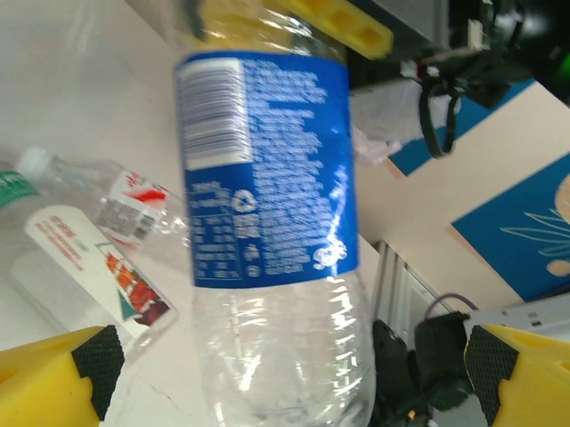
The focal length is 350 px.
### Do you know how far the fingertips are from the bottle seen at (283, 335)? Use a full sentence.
The straight-line distance between the gripper tips and the bottle seen at (283, 335) is 1.0 in.

